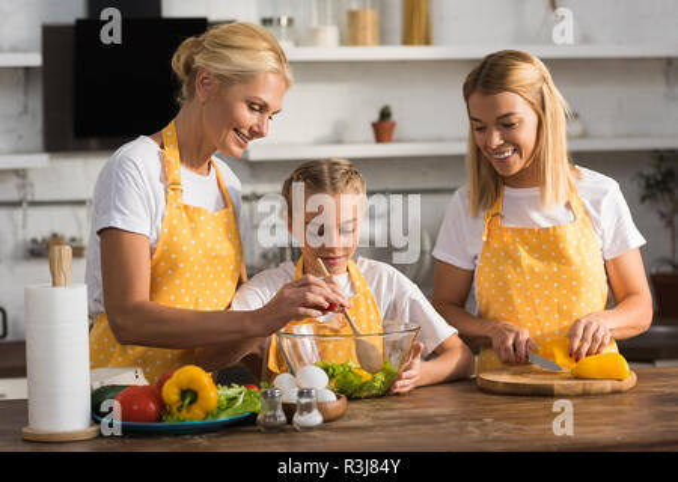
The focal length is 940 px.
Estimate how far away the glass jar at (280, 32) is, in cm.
383.8
